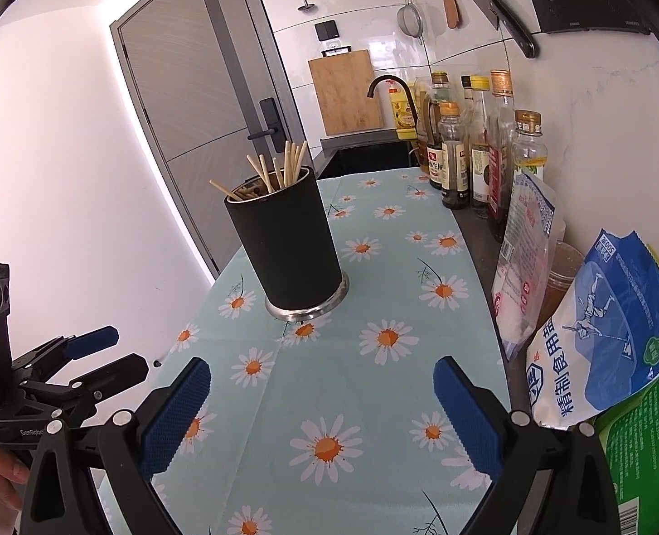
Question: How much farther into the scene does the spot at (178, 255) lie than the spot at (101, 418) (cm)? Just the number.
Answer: 71.3

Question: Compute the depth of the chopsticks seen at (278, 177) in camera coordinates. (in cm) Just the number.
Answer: 33.1

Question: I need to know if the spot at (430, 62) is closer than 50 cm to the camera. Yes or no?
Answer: No.

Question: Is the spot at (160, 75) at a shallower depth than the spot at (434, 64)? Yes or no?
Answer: No.

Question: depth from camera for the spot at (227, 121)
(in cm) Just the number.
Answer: 118.8

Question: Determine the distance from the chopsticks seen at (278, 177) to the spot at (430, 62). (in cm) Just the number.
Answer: 96.6

